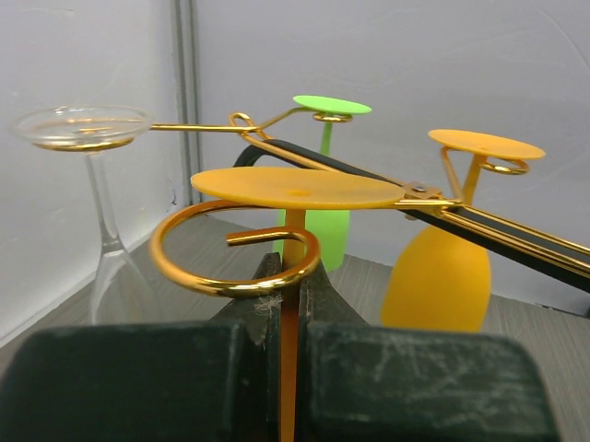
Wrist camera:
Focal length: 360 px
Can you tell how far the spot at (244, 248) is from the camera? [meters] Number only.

0.605

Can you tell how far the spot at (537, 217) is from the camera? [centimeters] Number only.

54.3

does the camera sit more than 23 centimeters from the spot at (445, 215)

No.

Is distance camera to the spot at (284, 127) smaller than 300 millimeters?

No.

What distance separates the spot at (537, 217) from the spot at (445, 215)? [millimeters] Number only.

489

